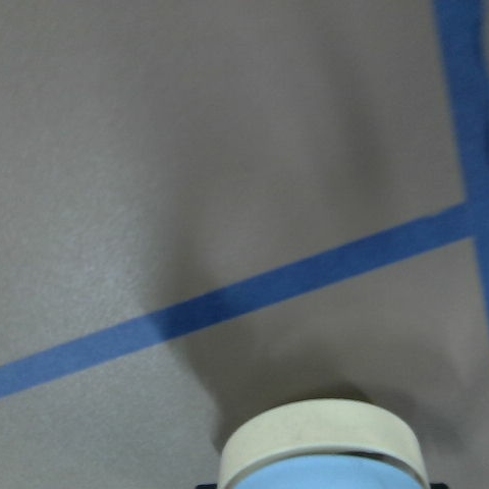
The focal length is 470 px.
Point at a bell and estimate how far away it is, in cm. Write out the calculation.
Pixel: (320, 449)
Opposite edges: (225, 443), (419, 443)
Apparent size = 419 - 225 = 194 px
True size: about 5.7 cm
Depth = focal length * true size / apparent size = 470 * 5.7 / 194 = 13.8 cm
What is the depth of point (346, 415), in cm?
13.3
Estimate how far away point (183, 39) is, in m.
0.112
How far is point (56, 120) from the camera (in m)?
0.119
